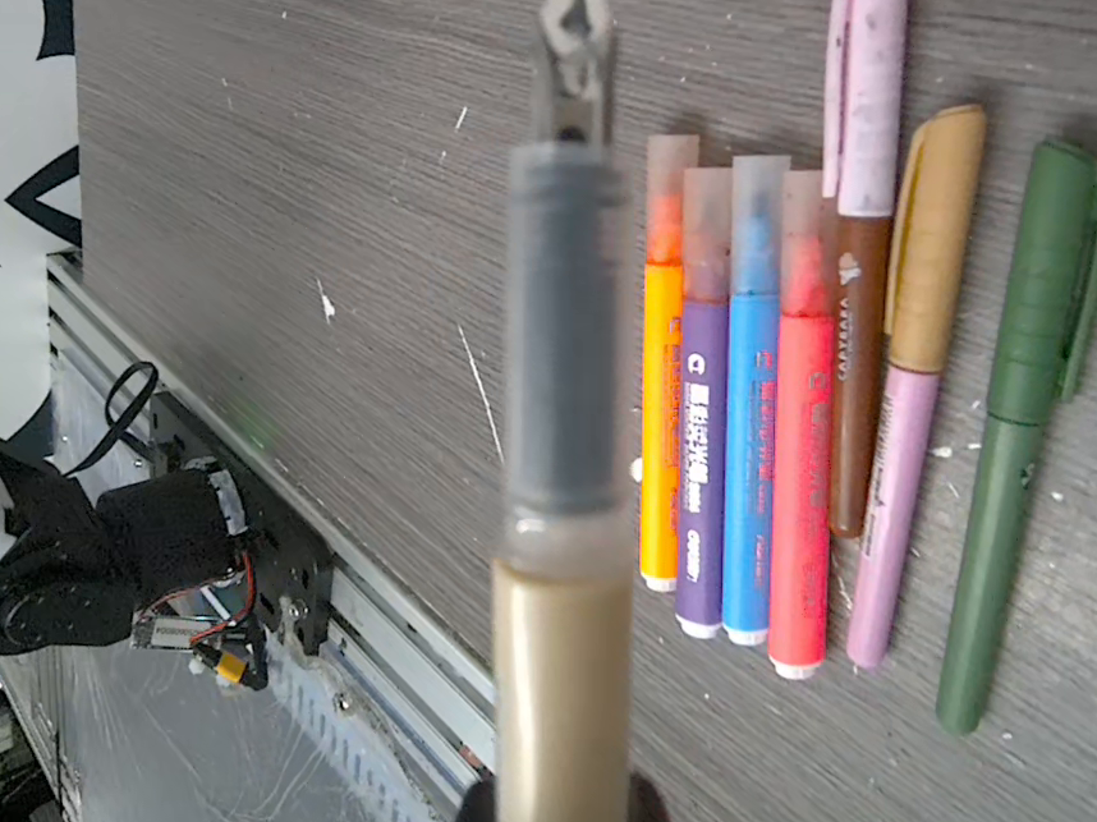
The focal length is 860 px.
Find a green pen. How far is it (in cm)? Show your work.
Pixel: (1069, 197)
Opposite edges: (972, 730), (1080, 150)
Span in pixels = sqrt((1080 - 972)^2 + (730 - 150)^2) = 590 px
Physical span ≈ 13.5 cm
Depth = focal length * physical span / span in pixels = 860 * 13.5 / 590 = 19.7 cm
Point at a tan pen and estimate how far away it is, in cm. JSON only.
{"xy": [583, 708], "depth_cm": 7.0}
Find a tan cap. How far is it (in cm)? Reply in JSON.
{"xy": [941, 170], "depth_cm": 19.7}
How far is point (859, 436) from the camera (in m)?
0.223
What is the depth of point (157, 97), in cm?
50.6
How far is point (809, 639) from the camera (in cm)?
23.9
